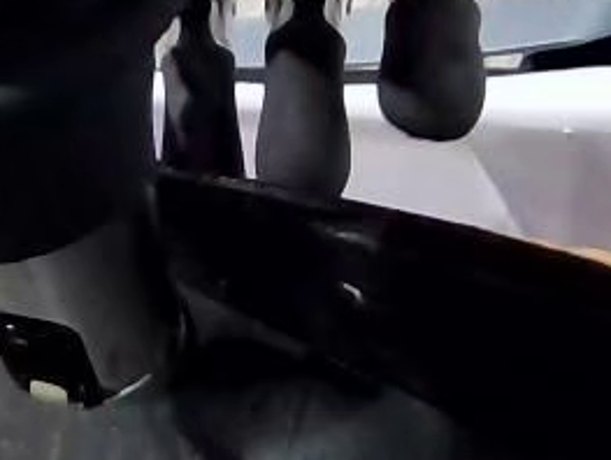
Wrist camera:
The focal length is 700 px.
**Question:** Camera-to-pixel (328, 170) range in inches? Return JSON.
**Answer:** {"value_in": 5.5}

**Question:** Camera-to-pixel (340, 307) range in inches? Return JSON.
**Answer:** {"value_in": 4.2}

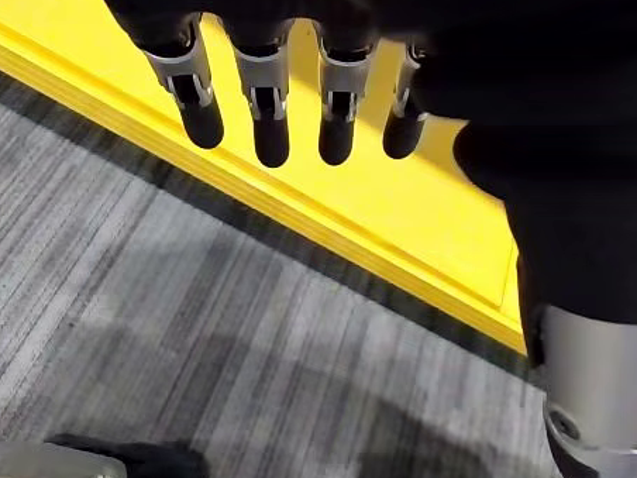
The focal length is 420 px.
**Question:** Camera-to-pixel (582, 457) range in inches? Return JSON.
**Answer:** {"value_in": 5.5}

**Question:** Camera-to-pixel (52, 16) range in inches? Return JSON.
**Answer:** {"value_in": 15.2}

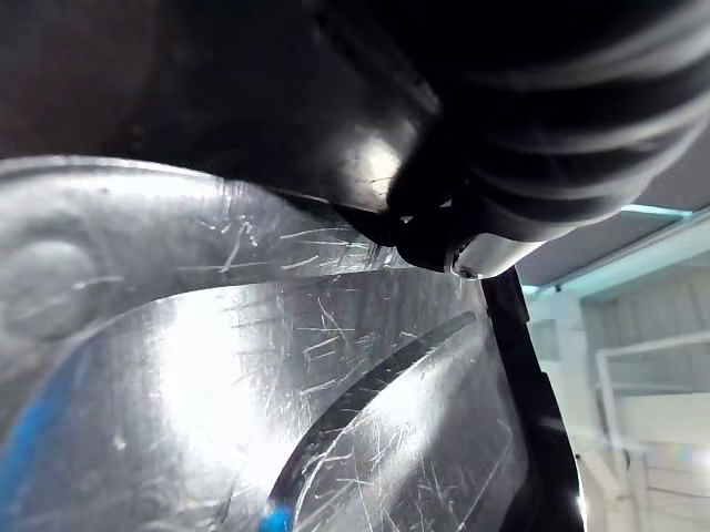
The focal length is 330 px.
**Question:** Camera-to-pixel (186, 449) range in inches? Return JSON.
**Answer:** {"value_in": 3.0}

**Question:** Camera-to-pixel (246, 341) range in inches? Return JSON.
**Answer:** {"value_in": 3.6}

